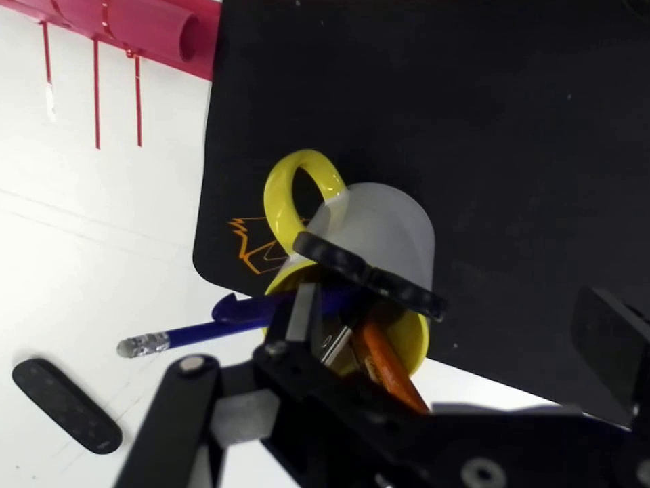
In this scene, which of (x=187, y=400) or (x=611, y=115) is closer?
(x=187, y=400)

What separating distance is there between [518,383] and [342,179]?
19.9 centimetres

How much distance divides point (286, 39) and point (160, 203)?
0.477 ft

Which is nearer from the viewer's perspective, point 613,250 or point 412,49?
point 412,49

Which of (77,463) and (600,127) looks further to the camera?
(77,463)

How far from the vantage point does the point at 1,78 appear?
317 millimetres

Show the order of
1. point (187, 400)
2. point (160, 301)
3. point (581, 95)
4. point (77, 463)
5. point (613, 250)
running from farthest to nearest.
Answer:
point (77, 463), point (160, 301), point (613, 250), point (581, 95), point (187, 400)

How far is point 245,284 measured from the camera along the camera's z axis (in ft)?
1.131

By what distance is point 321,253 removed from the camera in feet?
0.535

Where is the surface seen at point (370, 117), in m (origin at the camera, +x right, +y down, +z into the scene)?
(0.027, -0.074, 0.268)

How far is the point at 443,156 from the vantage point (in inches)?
10.59

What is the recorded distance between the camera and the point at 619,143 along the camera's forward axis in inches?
9.63

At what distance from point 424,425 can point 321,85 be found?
8.73 inches

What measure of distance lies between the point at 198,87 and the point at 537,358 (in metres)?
0.287

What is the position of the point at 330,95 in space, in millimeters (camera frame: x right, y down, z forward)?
(3, -86, 268)

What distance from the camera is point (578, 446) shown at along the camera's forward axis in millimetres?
77

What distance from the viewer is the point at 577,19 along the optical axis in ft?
0.737

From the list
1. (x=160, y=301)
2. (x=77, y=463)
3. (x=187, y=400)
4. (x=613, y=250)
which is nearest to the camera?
(x=187, y=400)

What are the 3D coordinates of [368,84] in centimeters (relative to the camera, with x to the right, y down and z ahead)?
(2.5, -9.0, 26.1)

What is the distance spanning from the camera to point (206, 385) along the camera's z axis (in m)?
0.103

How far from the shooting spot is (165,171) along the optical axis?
1.048 feet

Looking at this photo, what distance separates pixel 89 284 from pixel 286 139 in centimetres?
21.1

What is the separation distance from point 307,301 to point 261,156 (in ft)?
0.558
